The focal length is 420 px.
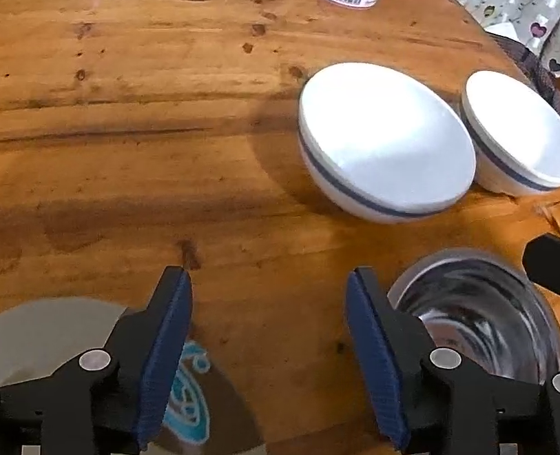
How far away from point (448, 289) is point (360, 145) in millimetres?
96

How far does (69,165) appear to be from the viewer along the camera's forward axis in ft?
0.77

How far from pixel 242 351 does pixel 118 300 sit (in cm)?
6.8

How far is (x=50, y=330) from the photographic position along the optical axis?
158mm

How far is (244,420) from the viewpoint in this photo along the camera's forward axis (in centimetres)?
16.0

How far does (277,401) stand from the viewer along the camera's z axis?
19.8cm

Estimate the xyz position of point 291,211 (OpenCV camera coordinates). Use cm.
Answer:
(0.7, -1.0, 25.9)

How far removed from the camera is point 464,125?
0.25 metres

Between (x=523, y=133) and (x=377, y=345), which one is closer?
(x=377, y=345)

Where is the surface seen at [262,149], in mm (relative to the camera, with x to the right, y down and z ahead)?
(-11, -52, 278)

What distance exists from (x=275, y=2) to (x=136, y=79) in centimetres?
18.8

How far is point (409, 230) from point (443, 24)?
0.33m

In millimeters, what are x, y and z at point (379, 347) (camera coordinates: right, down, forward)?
(22, 27, 91)

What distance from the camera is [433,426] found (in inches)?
2.74

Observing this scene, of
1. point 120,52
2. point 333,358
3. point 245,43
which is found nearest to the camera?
point 333,358

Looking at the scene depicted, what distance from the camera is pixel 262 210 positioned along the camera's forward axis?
25.4 cm

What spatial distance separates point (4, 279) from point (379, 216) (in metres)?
0.20

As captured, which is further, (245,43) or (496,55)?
(496,55)

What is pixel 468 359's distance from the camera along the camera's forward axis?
0.08 meters

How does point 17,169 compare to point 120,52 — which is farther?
point 120,52

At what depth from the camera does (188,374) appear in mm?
165

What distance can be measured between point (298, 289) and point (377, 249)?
0.06 m

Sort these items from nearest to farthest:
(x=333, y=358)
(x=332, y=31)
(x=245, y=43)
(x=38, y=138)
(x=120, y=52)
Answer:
(x=333, y=358), (x=38, y=138), (x=120, y=52), (x=245, y=43), (x=332, y=31)
